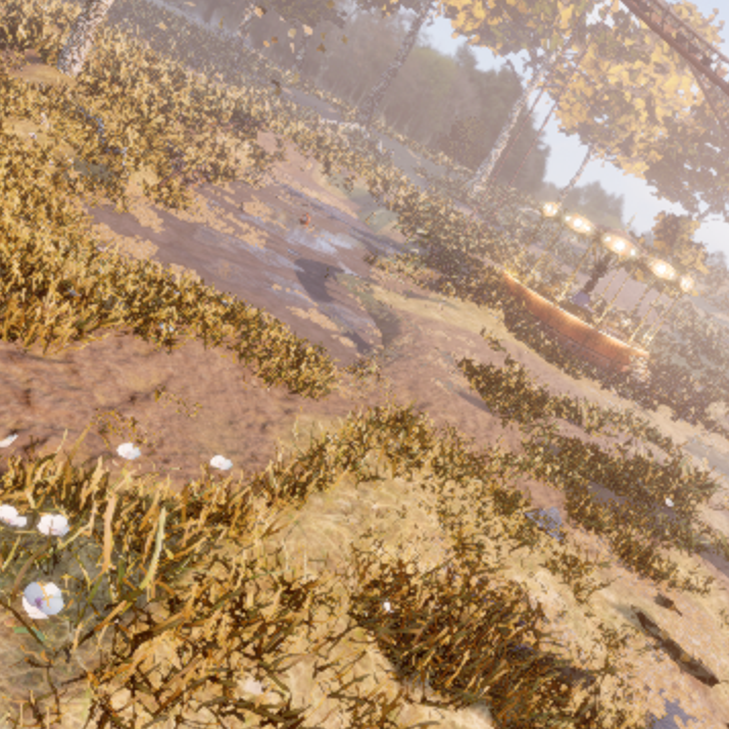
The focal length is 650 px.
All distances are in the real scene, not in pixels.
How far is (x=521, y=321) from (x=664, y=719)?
20.0 metres

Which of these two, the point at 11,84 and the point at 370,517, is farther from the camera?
the point at 11,84

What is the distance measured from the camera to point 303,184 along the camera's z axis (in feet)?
118

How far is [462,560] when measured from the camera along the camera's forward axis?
276 inches

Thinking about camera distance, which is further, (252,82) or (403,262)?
(252,82)

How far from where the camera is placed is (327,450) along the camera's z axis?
26.1 ft

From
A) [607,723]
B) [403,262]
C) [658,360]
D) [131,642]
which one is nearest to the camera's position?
[131,642]

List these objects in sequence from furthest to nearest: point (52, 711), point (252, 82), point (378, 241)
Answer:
point (252, 82)
point (378, 241)
point (52, 711)

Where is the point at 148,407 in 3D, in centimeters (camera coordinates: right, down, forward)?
(-252, 50, 782)

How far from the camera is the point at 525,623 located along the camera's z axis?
23.9 feet

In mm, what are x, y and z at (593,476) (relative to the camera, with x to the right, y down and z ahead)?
(4841, 2352, 13537)

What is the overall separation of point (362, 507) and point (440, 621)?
4.70 feet

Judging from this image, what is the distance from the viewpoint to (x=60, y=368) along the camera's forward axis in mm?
7541

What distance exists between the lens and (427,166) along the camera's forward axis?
6882cm

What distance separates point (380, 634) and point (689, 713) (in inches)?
192

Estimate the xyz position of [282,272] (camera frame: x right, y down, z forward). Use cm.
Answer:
(-222, -258, 1833)

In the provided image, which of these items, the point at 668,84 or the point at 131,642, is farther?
the point at 668,84

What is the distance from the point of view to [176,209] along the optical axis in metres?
18.9

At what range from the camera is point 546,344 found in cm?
2439

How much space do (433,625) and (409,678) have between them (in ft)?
2.06

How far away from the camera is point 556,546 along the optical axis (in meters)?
9.65

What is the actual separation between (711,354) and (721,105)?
22.9m

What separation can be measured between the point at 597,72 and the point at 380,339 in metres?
61.0
